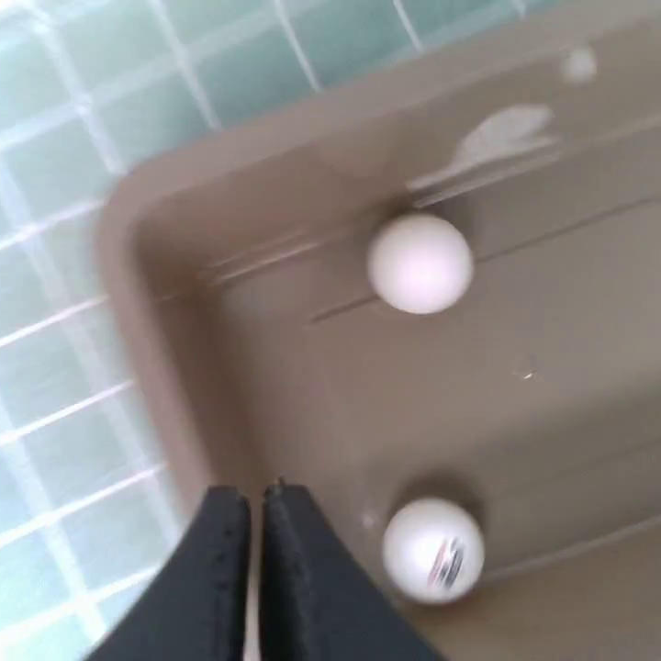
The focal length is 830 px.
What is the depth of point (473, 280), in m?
0.359
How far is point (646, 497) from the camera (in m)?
0.355
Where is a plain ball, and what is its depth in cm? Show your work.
Position in the image: (421, 255)
Edge pixels: (368, 264), (472, 264)
Span in pixels = 472 - 368 = 104 px
Actual span ≈ 4.1 cm
Distance from the camera = focal length * actual span / span in pixels = 830 * 4.1 / 104 = 32.7 cm
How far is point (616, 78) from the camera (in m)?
0.304
